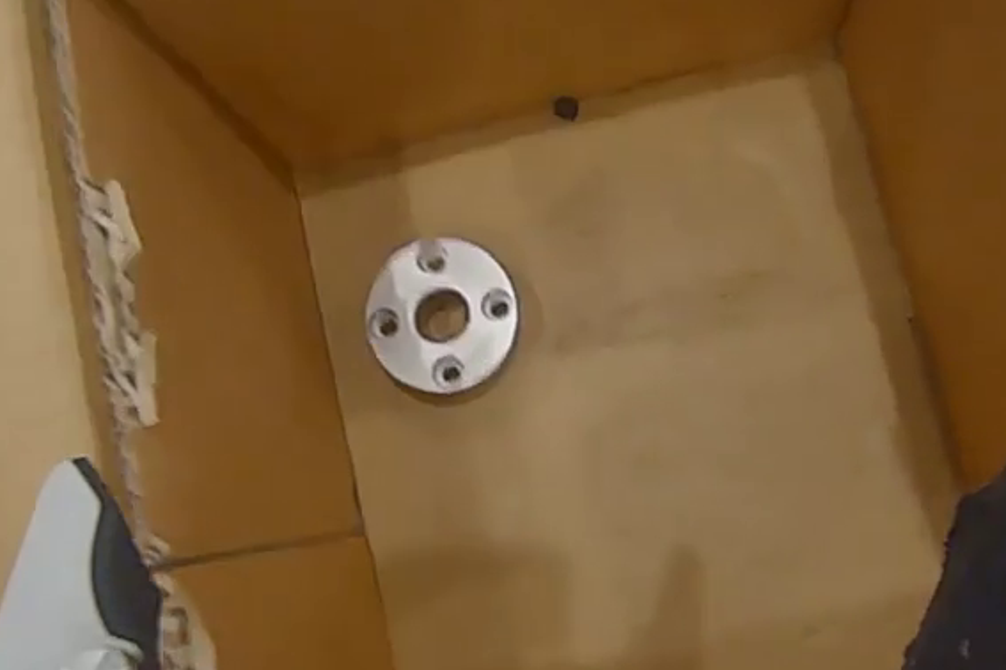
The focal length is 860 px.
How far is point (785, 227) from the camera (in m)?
0.319
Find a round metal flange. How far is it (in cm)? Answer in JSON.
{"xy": [444, 307], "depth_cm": 32.7}
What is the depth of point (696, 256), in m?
0.321
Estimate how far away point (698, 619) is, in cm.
31.3
